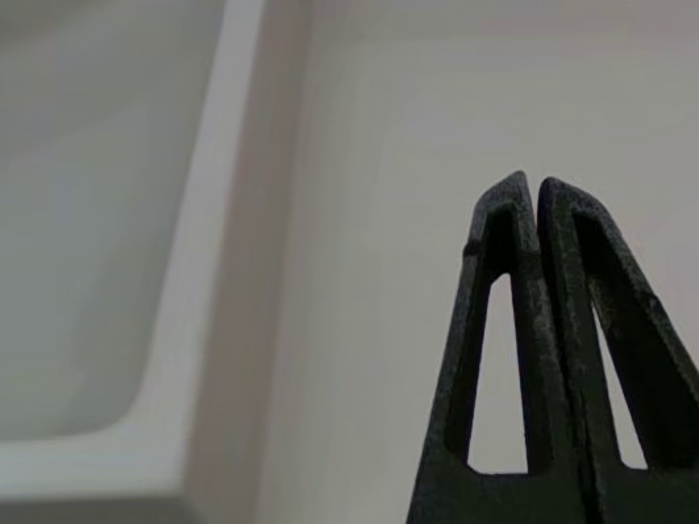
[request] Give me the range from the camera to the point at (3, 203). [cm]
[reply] 41.6 cm
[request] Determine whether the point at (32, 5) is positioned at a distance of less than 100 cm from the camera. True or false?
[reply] true
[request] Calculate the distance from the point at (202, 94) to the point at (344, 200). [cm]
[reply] 9.8 cm
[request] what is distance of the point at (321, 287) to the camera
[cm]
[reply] 30.9 cm
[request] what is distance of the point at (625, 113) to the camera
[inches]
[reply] 13.4 in
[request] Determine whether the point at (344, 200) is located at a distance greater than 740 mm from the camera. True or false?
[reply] false
